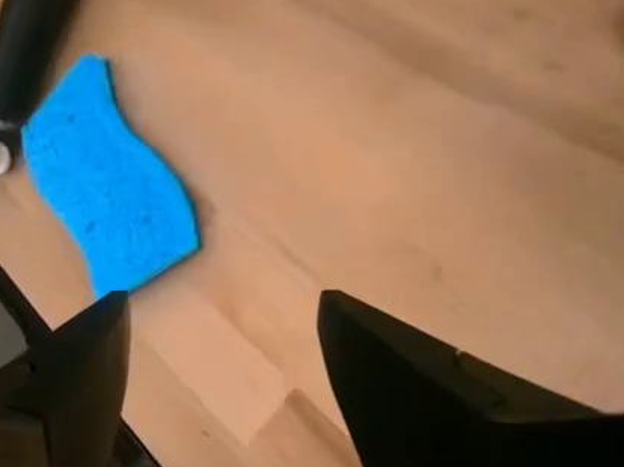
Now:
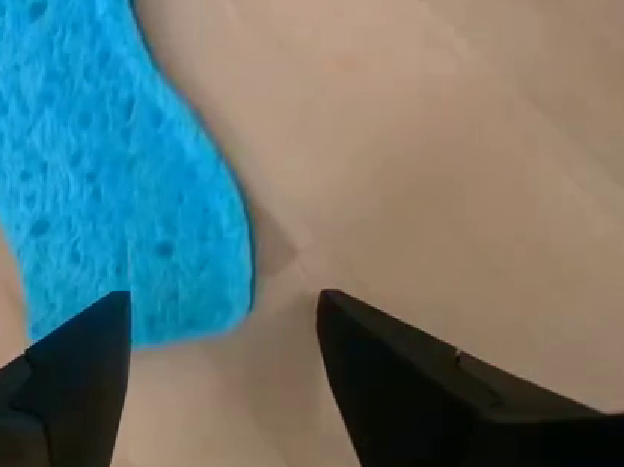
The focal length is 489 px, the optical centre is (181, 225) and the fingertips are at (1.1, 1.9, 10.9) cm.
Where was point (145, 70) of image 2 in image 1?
[124, 134]
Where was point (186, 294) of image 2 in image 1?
[160, 239]
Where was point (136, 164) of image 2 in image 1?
[127, 181]
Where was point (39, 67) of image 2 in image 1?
[77, 146]
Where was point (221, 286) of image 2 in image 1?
[178, 232]
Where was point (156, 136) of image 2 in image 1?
[133, 164]
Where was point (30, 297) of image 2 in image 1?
[91, 267]
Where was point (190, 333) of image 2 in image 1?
[167, 261]
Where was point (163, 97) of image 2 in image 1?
[137, 145]
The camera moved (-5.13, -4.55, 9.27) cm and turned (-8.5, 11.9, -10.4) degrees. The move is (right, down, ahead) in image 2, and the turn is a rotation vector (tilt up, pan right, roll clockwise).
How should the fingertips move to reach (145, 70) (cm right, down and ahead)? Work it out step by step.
Match in image 1: (124, 134)
Lens distortion: small
With the camera's turn undone = (124, 134) rotated by (8.5, -11.9, 10.4) degrees = (39, 31)
Shift in x = 39 - 145 = -106 px
Pixels from centre = 39 - 181 = -142 px
Depth = (focal length * move right - pixels from centre * move ahead) / shift = (489 * (-5.13) - (-142) * 9.27) / (-106) = (-2508.57 - (-1316.34)) / (-106) = -1192.23 / (-106) = 11.2 cm
Right of the camera = (x - centre x) * depth / focal length = (145 - 181) * 11.2 / 489 = -0.8 cm
Down from the camera = (y - centre y) * depth / focal length = (70 - 225) * 11.2 / 489 = -3.6 cm
Offset = (right, down, depth) - fingertips = (-0.8, -3.6, 11.2) - (1.1, 1.9, 10.9) = (-1.9, -5.5, 0.3) cm
Would closing now pinch that exact spot? no
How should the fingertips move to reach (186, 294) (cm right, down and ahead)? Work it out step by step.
Match in image 1: (160, 239)
Lens distortion: small
With the camera's turn undone = (160, 239) rotated by (8.5, -11.9, 10.4) degrees = (60, 152)
Shift in y = 152 - 294 = -142 px
Pixels from centre = 152 - 225 = -73 px
Depth = (focal length * move down - pixels from centre * move ahead) / shift = (489 * (-4.55) - (-73) * 9.27) / (-142) = (-2224.95 - (-676.71)) / (-142) = -1548.24 / (-142) = 10.9 cm
Right of the camera = (x - centre x) * depth / focal length = (186 - 181) * 10.9 / 489 = 0.1 cm
Down from the camera = (y - centre y) * depth / focal length = (294 - 225) * 10.9 / 489 = 1.5 cm
Offset = (right, down, depth) - fingertips = (0.1, 1.5, 10.9) - (1.1, 1.9, 10.9) = (-1.0, -0.4, 0.0) cm
Would closing now pinch that exact spot? yes
